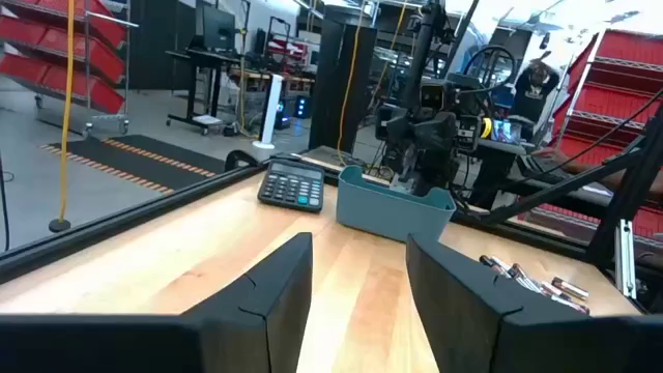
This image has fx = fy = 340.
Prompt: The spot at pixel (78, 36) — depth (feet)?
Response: Approximately 10.4 feet.

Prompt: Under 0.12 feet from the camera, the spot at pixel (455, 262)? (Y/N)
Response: N.

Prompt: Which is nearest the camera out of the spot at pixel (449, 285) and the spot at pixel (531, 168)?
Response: The spot at pixel (449, 285).

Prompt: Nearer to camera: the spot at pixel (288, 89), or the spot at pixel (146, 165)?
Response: The spot at pixel (146, 165).

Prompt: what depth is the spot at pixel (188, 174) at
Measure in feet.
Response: Approximately 10.0 feet.

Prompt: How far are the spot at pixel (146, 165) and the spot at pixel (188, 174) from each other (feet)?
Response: Approximately 1.3 feet.

